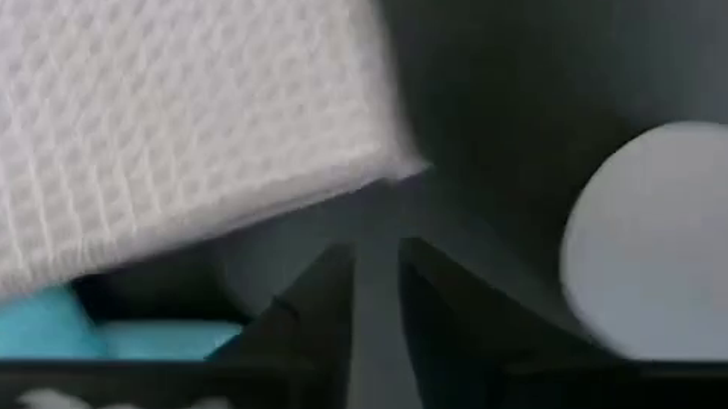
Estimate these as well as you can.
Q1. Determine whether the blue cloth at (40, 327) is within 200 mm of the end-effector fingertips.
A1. yes

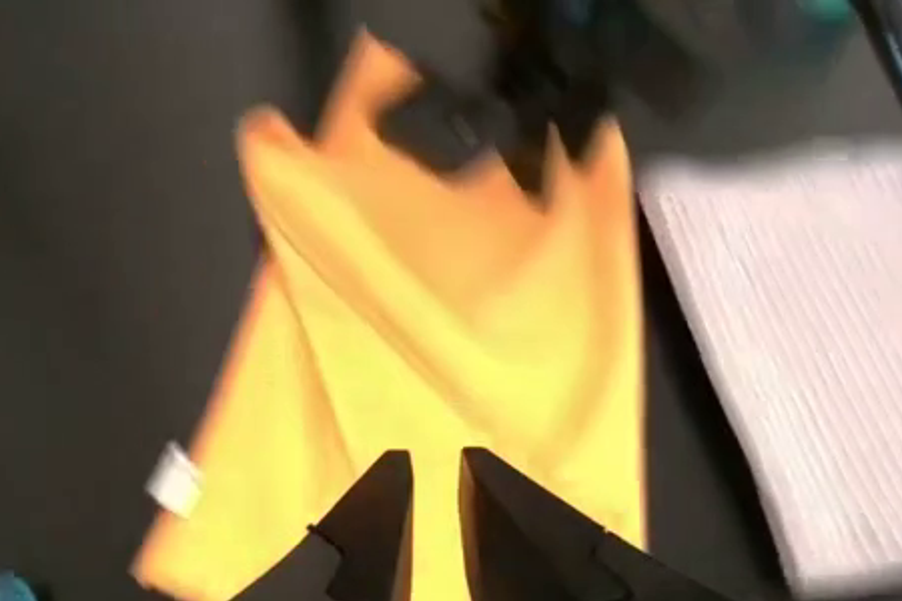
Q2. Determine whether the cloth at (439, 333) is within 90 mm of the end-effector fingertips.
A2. no

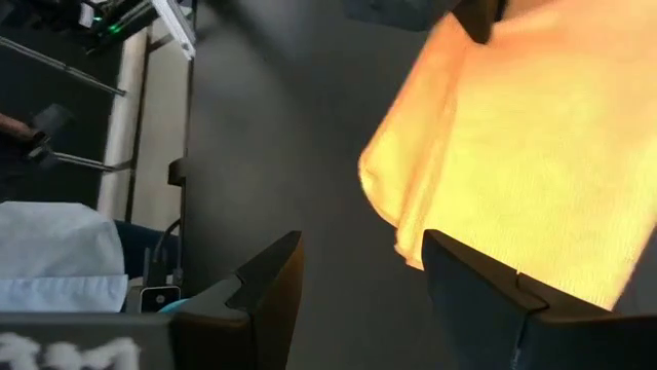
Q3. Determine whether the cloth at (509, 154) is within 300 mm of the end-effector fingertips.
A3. yes

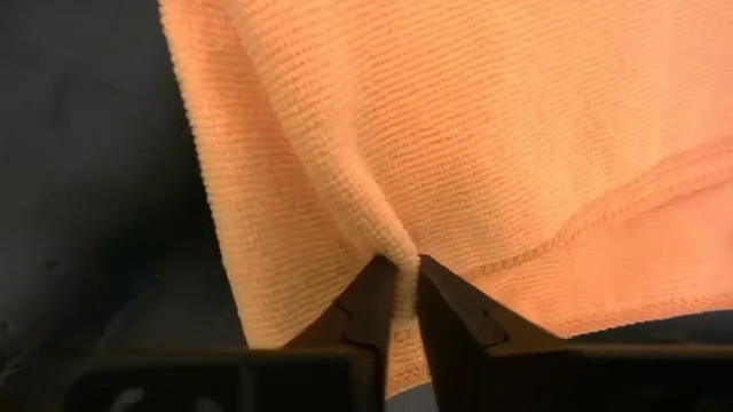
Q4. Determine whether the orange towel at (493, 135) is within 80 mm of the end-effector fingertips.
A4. yes

